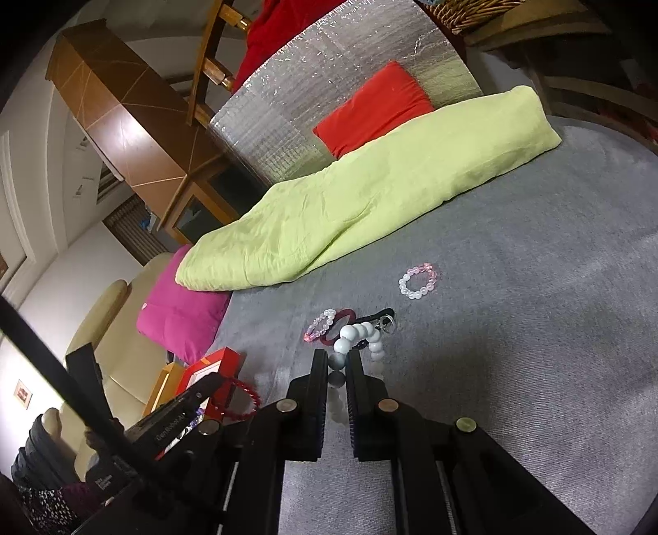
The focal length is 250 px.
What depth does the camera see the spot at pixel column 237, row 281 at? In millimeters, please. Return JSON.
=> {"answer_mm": 532}
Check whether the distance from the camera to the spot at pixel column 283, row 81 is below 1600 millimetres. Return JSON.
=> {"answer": true}
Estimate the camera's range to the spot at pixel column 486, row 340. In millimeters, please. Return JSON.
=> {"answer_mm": 168}
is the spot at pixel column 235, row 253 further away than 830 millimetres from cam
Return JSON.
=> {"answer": false}
